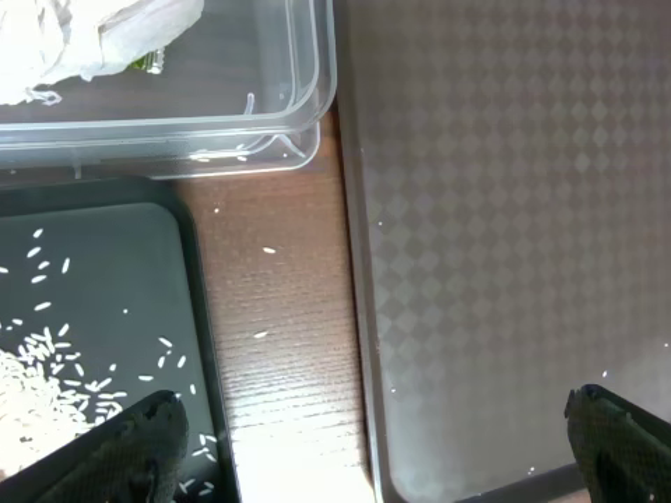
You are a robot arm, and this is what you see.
[request] The spot at pixel 127,243 from the spot at pixel 580,298, distance? I need it in centimetres. Just the number.
[reply] 29.1
[request] Compare the spot at pixel 143,194 with the spot at pixel 526,306: which one is closer to the camera?
[reply] spot at pixel 143,194
[request] how about the spot at pixel 109,291, is it farther than 40 centimetres from the camera
[reply] nope
[request] Which of the two, the spot at pixel 228,417 or the spot at pixel 77,62, is further from the camera?
[reply] spot at pixel 228,417
[request] Which is more close to camera, the spot at pixel 127,243 or the spot at pixel 580,298?
[reply] spot at pixel 127,243
